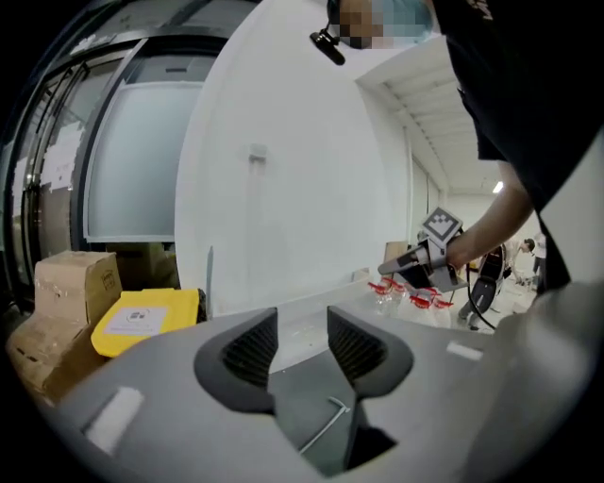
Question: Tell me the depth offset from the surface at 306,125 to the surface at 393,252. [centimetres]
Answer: The extra depth of the surface at 393,252 over the surface at 306,125 is 70 cm.

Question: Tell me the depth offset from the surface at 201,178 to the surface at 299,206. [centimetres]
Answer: The extra depth of the surface at 299,206 over the surface at 201,178 is 28 cm.

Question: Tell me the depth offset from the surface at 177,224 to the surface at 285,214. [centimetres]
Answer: The extra depth of the surface at 285,214 over the surface at 177,224 is 28 cm.

